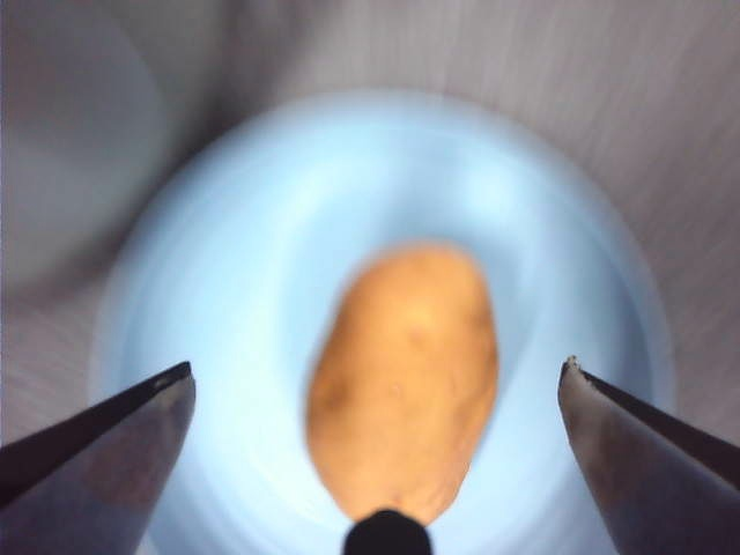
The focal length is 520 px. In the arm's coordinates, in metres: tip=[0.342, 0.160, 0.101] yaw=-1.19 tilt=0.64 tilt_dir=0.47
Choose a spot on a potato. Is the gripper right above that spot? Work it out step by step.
Potato: at (404, 382)
Spot straight below the gripper: (383, 383)
Error right in the picture ~ 0.005 m
Error up in the picture ~ 0.000 m
Picture right, in the arm's axes = (cos(yaw), sin(yaw)) = (cos(-1.19), sin(-1.19)) = (0.372, -0.928)
Picture up, in the arm's axes = (-sin(yaw), cos(yaw)) = (0.928, 0.372)
Move = error right * picture right + error up * picture up = 0.005 * (0.372, -0.928) + 0.000 * (0.928, 0.372) = (0.002, -0.005) m
Target = tip + move = (0.342, 0.160) + (0.002, -0.005) = (0.344, 0.155) m
Length of the move = sqrt(0.002**2 + (-0.005)**2) = 0.005 m
Lined up (within 0.02 m)? 0.005 < 0.02, so yes
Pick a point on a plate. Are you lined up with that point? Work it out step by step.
Plate: at (230, 289)
Spot straight below the gripper: (383, 383)
Error right in the picture ~ -0.068 m
Error up in the picture ~ 0.041 m
Picture right, in the arm's axes = (cos(yaw), sin(yaw)) = (cos(-1.19), sin(-1.19)) = (0.372, -0.928)
Picture up, in the arm's axes = (-sin(yaw), cos(yaw)) = (0.928, 0.372)
Move = error right * picture right + error up * picture up = -0.068 * (0.372, -0.928) + 0.041 * (0.928, 0.372) = (0.013, 0.078) m
Target = tip + move = (0.342, 0.160) + (0.013, 0.078) = (0.355, 0.238) m
Length of the move = sqrt(0.013**2 + 0.078**2) = 0.079 m
Lined up (within 0.02 m)? 0.079 >= 0.02, so no
